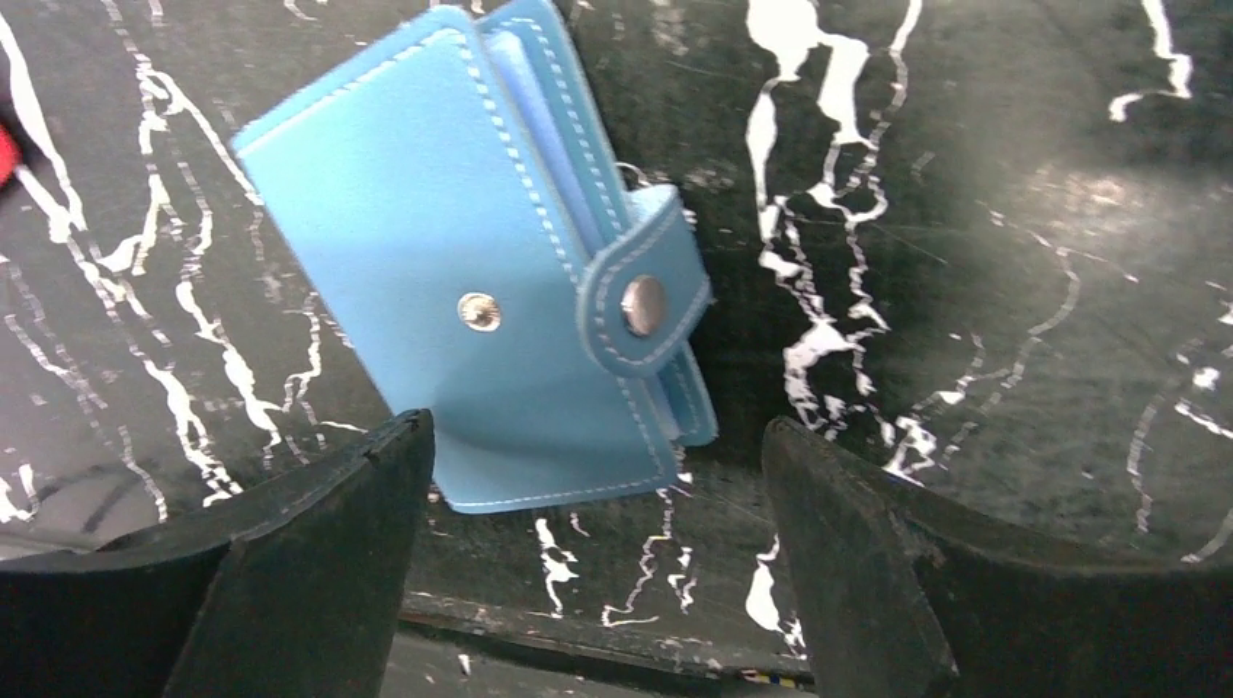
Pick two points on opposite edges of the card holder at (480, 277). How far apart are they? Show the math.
Actual span ≈ 10.5 cm
Edges: (375, 42), (651, 491)
Span in pixels = √((651 - 375)² + (491 - 42)²) = 527 px
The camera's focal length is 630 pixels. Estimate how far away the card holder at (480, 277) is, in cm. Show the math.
Depth = focal length · actual span / span in pixels = 630 · 10.5 / 527 = 12.6 cm
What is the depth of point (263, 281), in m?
0.175
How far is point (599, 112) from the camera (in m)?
0.128
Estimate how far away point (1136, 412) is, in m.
0.128
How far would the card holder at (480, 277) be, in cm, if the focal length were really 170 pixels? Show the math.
Depth = focal length · actual span / span in pixels = 170 · 10.5 / 527 = 3.4 cm
